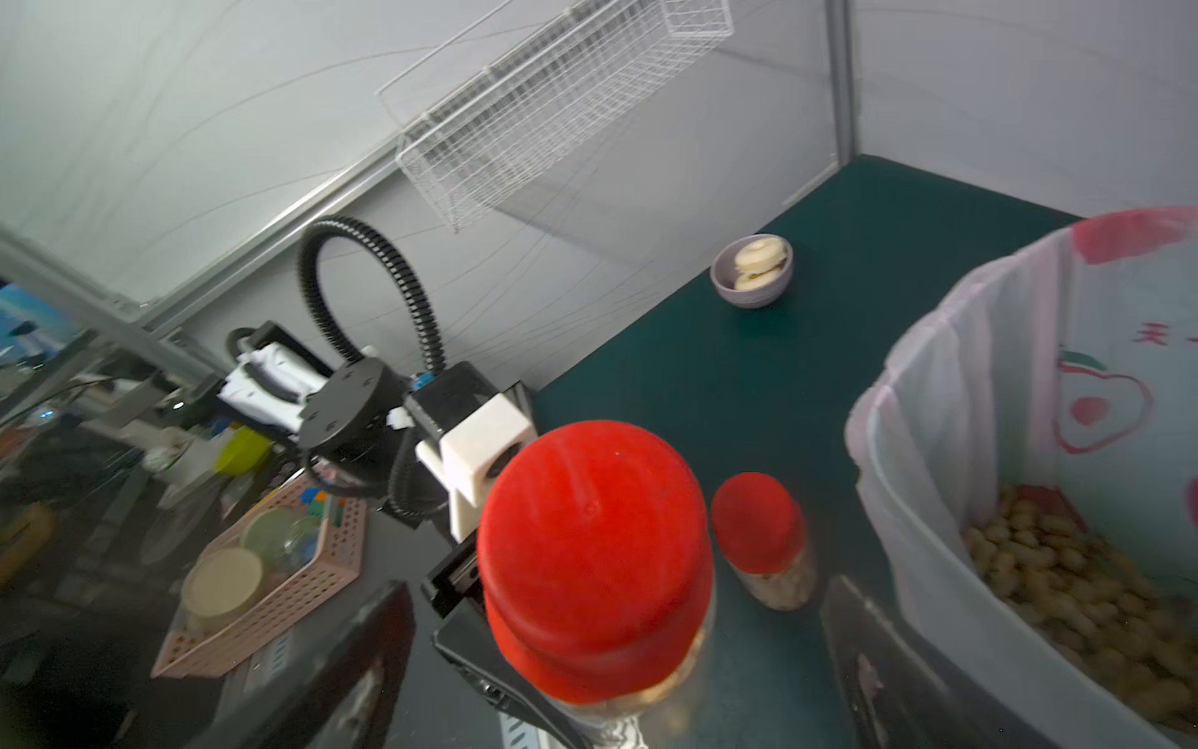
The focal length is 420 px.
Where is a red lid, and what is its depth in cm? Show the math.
Position in the image: (555, 599)
Edges: (483, 580), (709, 542)
Size in pixels = sqrt((709 - 483)^2 + (580 - 542)^2) = 229 px
True size ≈ 5.8 cm
Depth = focal length * true size / size in pixels = 420 * 5.8 / 229 = 10.6 cm
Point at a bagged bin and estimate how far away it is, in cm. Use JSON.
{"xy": [1037, 386], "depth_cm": 25.4}
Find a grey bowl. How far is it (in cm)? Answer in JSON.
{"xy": [755, 298], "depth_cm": 61.2}
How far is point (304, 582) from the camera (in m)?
0.63
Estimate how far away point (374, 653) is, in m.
0.08
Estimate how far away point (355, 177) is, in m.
0.55
